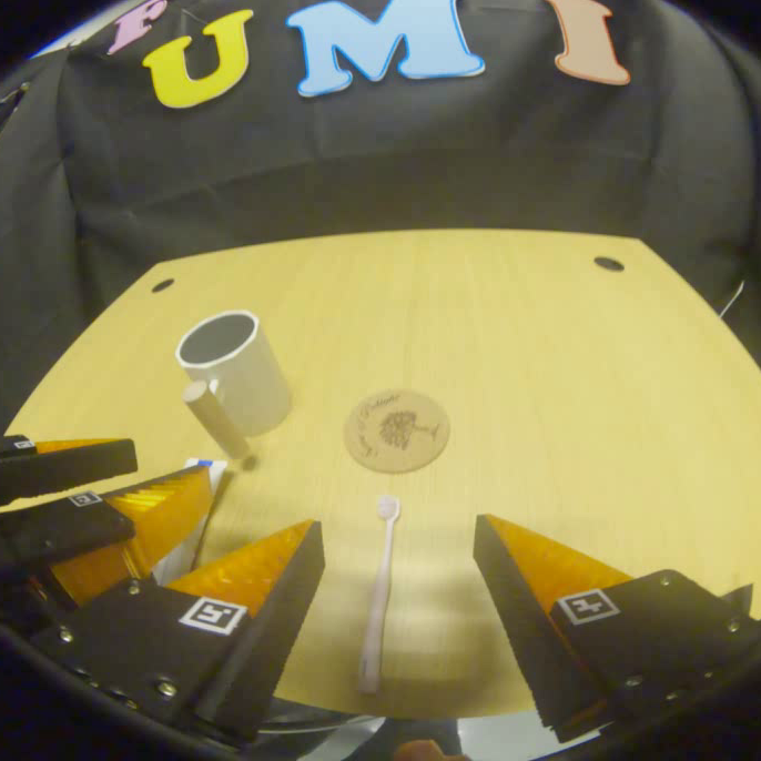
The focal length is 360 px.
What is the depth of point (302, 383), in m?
0.319
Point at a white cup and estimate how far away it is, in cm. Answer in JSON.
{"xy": [247, 376], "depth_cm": 23.7}
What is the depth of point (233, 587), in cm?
8.3
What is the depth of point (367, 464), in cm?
24.7
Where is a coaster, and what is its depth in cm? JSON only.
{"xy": [396, 426], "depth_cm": 27.0}
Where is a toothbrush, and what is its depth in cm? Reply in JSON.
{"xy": [381, 601], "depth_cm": 17.0}
